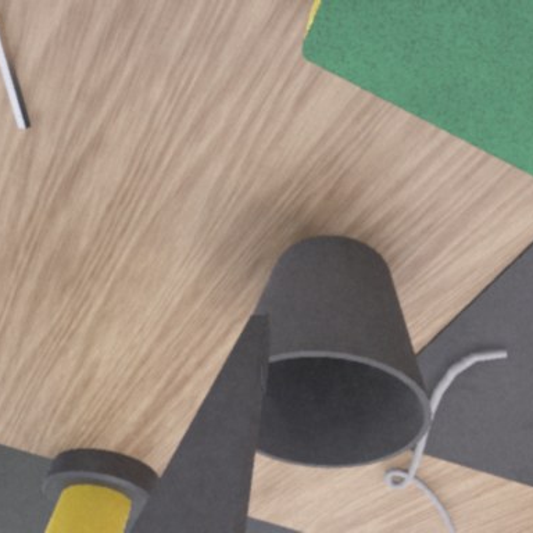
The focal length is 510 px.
<question>Teleop check — nudging the hand 10 centimetres forward, would it still be short of the sponge seen at x=517, y=71? True or false?</question>
<answer>false</answer>
<question>Euclidean distance, fingertips → the driver bit (centimetres)? Leave out the unit.</question>
<answer>18.6</answer>
<question>Distance the end effector must still advance to come level with the cup (centimetres)? Leave out the unit.</question>
<answer>5.5</answer>
<question>How far is point x=310, y=519 beyond where the jaws currently end, along the gripper axis (centimetres)? Leave out the unit.</question>
<answer>10.8</answer>
